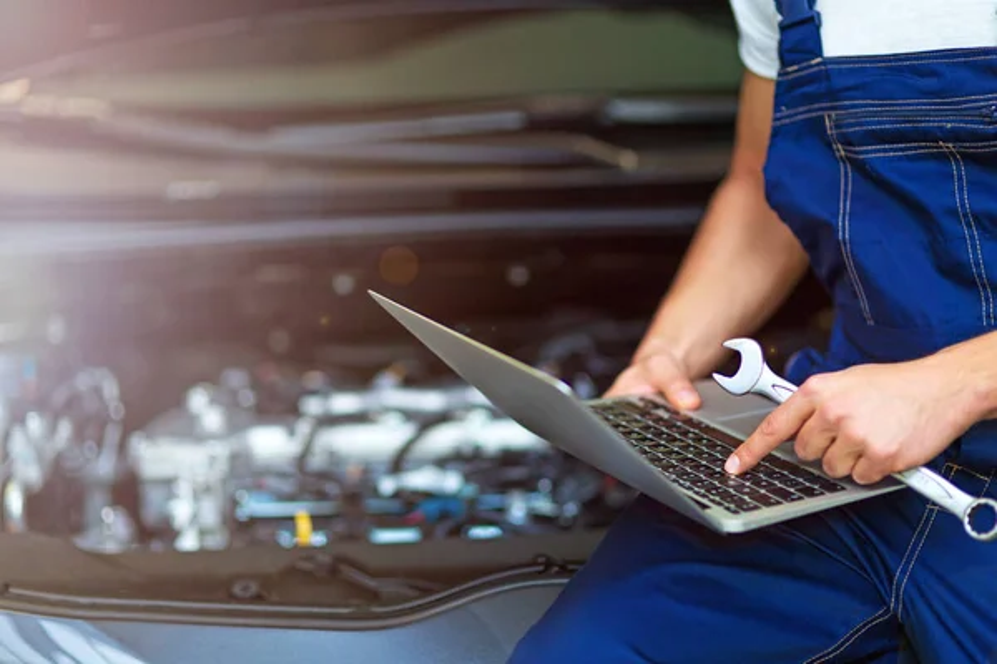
[INFO] depth of the laptop keyboard @ 707,458: 114 centimeters
